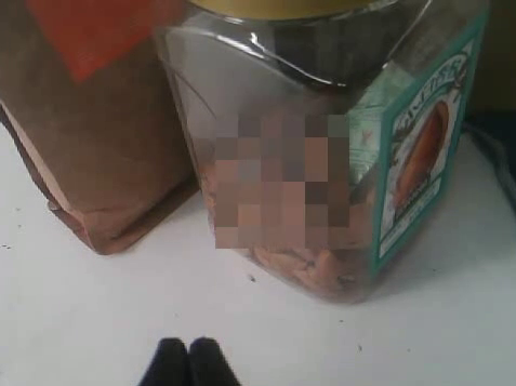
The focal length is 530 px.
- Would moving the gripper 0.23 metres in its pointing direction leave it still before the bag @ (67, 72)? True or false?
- false
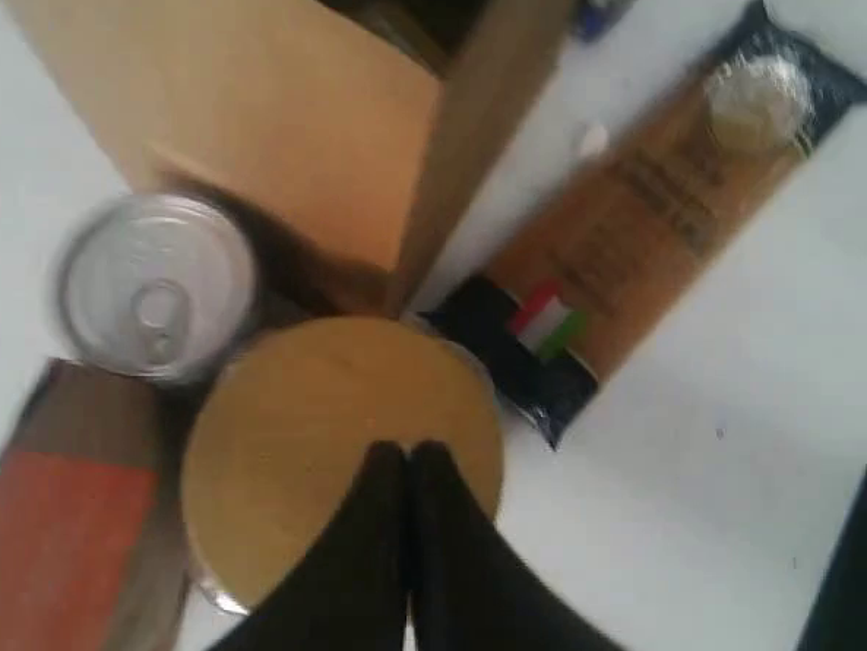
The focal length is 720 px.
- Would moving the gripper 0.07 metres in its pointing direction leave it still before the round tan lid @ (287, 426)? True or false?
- true
